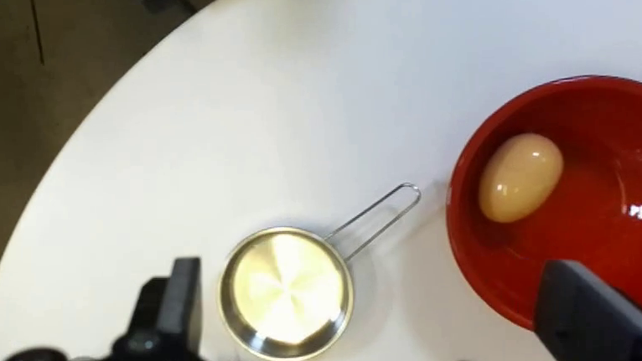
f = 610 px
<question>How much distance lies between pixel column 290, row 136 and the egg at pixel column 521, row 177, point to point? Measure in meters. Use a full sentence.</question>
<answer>The distance separating pixel column 290, row 136 and the egg at pixel column 521, row 177 is roughly 0.166 m.</answer>
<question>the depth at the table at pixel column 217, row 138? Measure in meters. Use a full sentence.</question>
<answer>The table at pixel column 217, row 138 lies at roughly 0.475 m from the camera.</answer>
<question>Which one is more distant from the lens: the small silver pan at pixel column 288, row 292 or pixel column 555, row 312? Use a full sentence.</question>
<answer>Of the small silver pan at pixel column 288, row 292 and pixel column 555, row 312, the one sitting further away is the small silver pan at pixel column 288, row 292.</answer>
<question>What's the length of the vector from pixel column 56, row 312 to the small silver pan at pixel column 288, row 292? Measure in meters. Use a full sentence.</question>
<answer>As the crow flies, pixel column 56, row 312 to the small silver pan at pixel column 288, row 292 is 0.198 m.</answer>
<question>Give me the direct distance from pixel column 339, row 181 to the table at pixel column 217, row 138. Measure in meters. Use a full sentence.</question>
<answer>The distance from pixel column 339, row 181 to the table at pixel column 217, row 138 is 0.100 m.</answer>
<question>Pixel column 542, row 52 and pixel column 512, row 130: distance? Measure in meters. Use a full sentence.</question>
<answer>Pixel column 542, row 52 and pixel column 512, row 130 are 0.066 m apart.</answer>
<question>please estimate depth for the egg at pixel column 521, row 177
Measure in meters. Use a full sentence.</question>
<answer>The range from the camera to the egg at pixel column 521, row 177 is 0.434 m.</answer>
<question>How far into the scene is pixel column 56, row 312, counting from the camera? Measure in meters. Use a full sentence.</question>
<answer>The estimated depth of pixel column 56, row 312 from the camera is 0.490 m.</answer>
